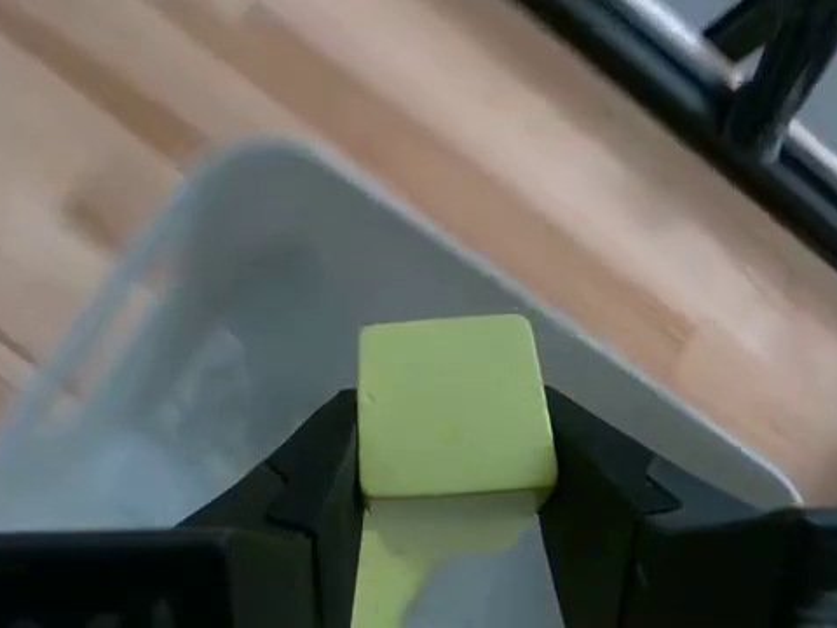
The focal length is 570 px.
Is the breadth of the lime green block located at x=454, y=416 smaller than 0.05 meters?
Yes.
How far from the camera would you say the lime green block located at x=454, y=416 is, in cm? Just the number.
9.0
